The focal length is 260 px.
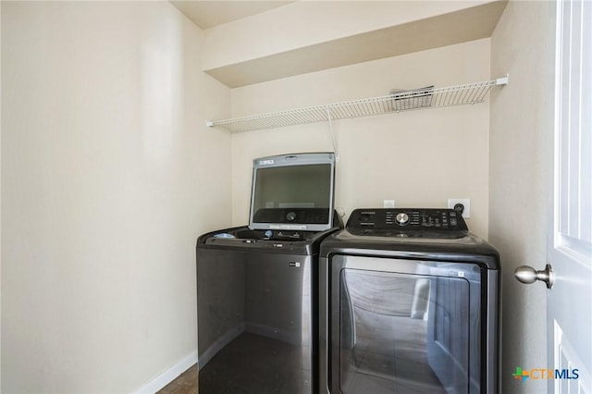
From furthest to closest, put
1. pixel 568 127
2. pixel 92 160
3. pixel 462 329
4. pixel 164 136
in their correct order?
pixel 164 136, pixel 92 160, pixel 462 329, pixel 568 127

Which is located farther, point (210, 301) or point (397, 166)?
point (397, 166)

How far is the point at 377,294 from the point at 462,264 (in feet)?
1.17

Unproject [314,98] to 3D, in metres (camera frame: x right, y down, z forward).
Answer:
(0.15, -0.76, 2.02)

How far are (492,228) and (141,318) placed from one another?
83.2 inches

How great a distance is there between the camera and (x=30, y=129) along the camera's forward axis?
1088 mm

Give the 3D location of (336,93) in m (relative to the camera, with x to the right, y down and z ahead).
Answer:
(0.30, -0.78, 1.96)

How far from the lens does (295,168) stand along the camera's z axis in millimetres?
1839

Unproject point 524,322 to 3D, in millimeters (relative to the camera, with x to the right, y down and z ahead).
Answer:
(923, 506, 1053)

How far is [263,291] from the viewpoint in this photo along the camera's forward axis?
135cm

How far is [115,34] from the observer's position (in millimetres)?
1395

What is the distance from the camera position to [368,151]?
6.16ft

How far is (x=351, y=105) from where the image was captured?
5.97 feet

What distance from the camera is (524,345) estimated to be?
105 cm

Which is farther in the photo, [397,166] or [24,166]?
[397,166]

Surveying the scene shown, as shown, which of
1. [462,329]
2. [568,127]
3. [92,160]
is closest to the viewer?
[568,127]

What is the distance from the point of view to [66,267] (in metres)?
1.19

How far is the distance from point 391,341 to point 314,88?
1.74m

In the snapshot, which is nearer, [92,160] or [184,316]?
[92,160]

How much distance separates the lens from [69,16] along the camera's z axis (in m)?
1.21

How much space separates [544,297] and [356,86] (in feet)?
5.22

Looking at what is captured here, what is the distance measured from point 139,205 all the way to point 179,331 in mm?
903

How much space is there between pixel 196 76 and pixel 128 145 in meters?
0.81
